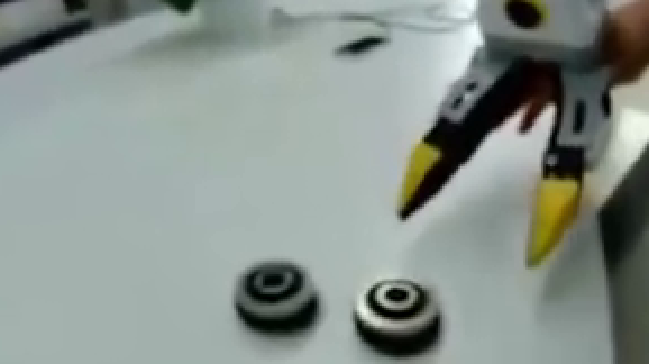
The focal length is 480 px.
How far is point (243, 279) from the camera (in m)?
0.243
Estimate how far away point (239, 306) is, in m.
0.232
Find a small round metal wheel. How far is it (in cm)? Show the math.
Pixel: (394, 315)
Opposite edges: (355, 317), (441, 317)
Span in pixels = 441 - 355 = 86 px
Actual span ≈ 4.1 cm
Depth = focal length · actual span / span in pixels = 480 · 4.1 / 86 = 22.9 cm
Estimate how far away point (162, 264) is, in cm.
28.0
